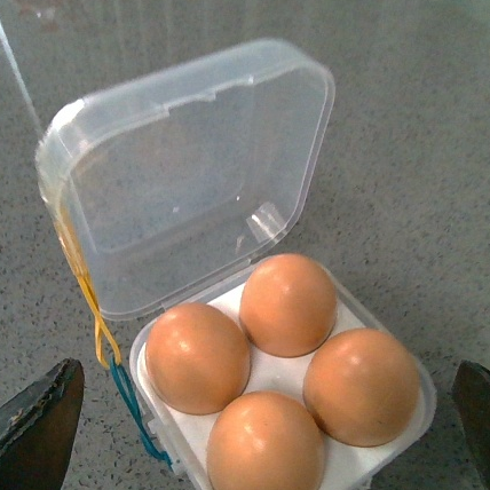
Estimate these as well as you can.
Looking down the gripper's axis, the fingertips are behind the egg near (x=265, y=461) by 1.3 cm.
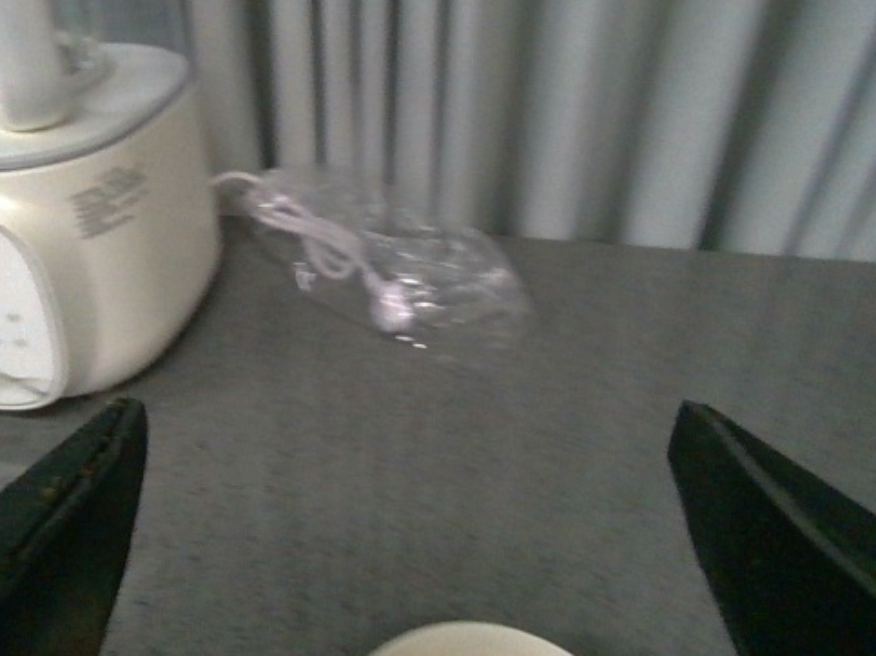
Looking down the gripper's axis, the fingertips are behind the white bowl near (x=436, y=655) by 8.2 cm.
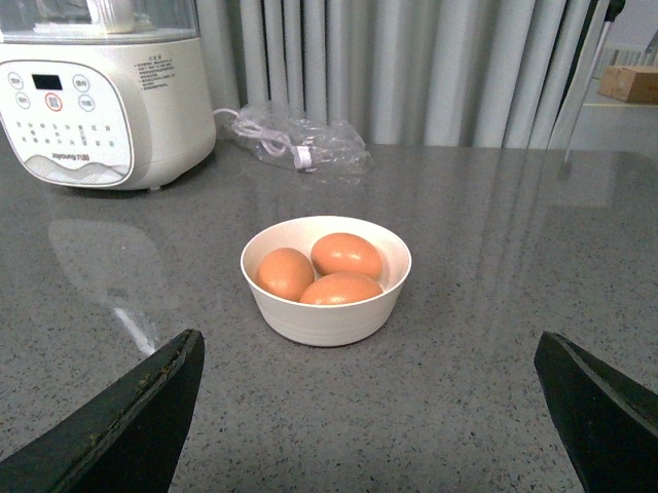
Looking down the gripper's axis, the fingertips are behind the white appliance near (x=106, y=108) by 35.6 cm.
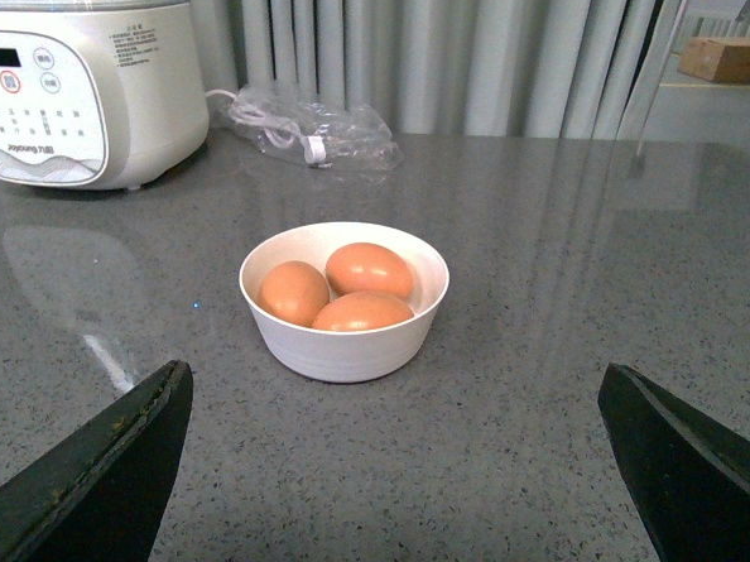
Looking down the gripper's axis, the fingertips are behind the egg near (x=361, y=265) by 19.0 cm.
